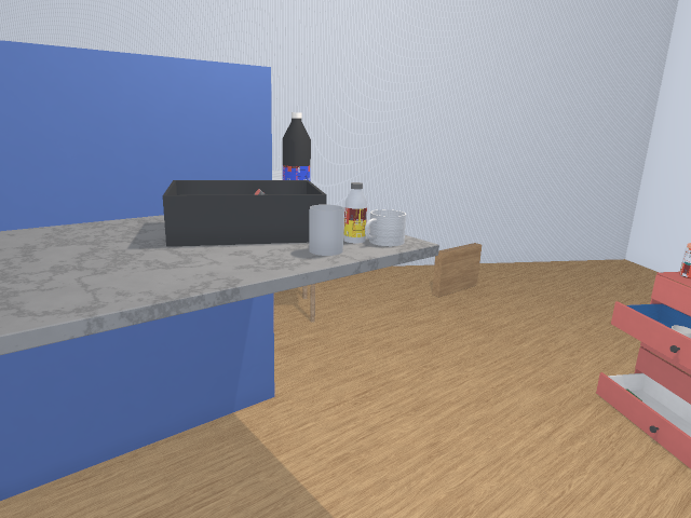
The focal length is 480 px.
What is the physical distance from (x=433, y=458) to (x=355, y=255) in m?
1.03

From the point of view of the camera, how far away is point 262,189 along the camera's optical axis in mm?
1396

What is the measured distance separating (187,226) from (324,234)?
0.33 metres

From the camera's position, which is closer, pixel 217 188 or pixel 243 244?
pixel 243 244

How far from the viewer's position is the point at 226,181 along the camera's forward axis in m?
1.36

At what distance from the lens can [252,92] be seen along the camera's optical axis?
5.607 ft

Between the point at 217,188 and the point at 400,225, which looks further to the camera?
the point at 217,188

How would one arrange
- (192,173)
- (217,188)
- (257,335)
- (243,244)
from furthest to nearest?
(257,335) → (192,173) → (217,188) → (243,244)

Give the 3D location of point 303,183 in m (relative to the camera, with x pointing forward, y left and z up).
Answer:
(1.420, 0.122, 0.220)

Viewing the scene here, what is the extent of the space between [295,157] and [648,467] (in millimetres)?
1671

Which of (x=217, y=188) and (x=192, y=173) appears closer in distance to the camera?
(x=217, y=188)

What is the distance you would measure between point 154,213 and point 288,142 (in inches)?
20.53

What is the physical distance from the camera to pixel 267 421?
6.389ft

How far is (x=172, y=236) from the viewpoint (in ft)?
3.70

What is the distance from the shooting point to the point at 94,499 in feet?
5.03

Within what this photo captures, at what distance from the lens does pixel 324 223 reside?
1.08 meters

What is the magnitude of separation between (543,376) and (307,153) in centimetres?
166.6

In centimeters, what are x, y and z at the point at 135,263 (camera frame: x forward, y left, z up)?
(100.0, 43.4, -1.0)

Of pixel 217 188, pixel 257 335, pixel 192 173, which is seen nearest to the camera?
pixel 217 188

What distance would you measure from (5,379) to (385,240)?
1208 millimetres

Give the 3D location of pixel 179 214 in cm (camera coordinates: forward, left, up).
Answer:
(111.7, 38.3, 10.4)

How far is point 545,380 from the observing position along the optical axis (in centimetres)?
232.6

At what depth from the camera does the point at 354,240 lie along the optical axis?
1217mm
